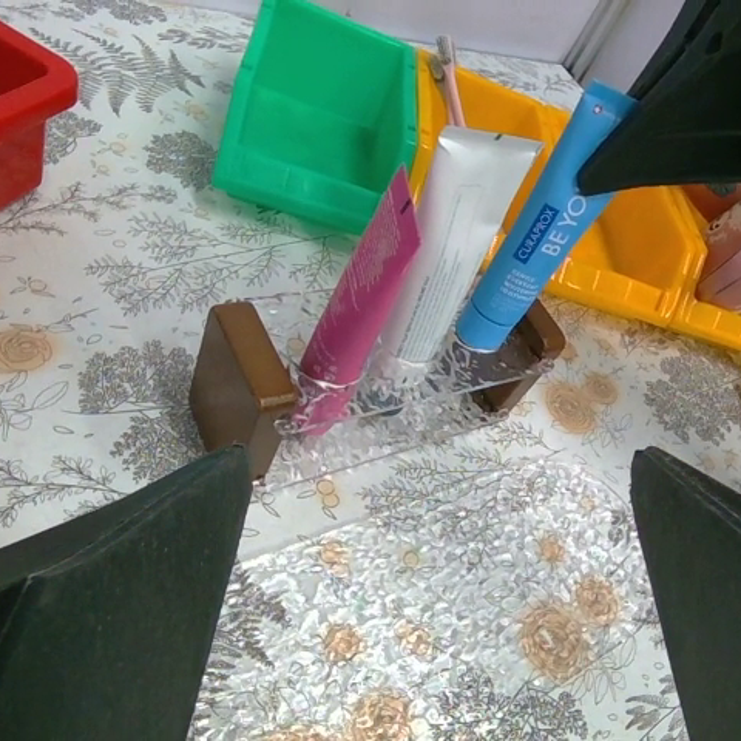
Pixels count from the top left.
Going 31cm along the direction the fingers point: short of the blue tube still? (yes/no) No
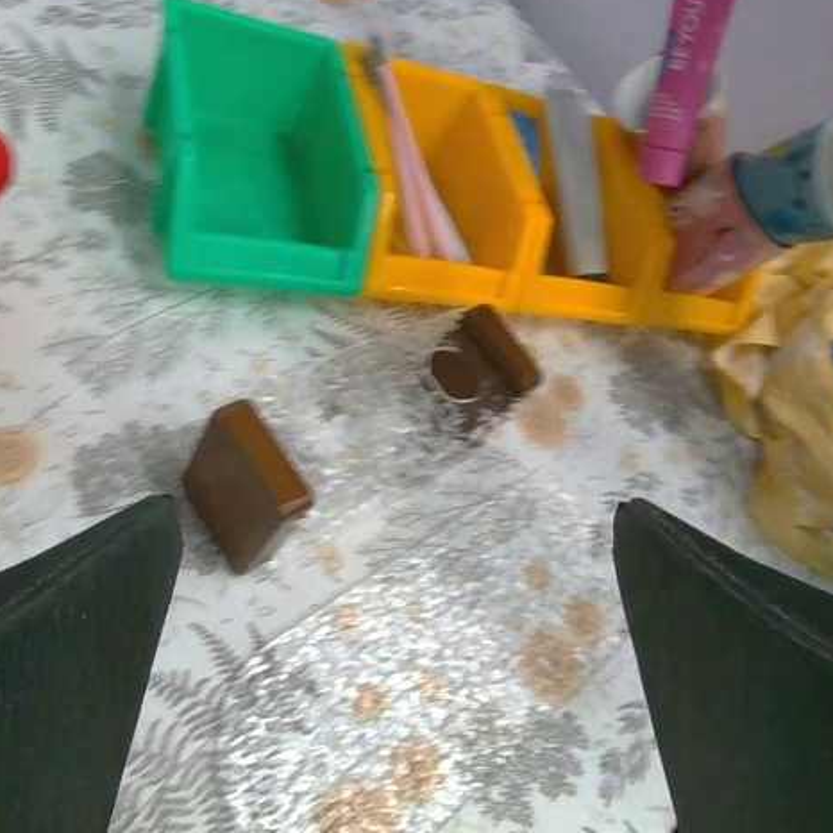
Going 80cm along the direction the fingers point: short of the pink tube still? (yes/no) No
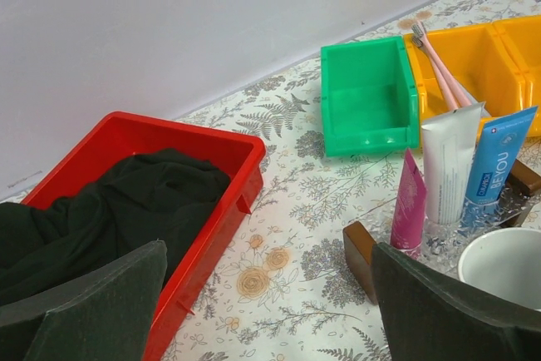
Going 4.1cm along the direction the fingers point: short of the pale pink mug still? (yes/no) Yes
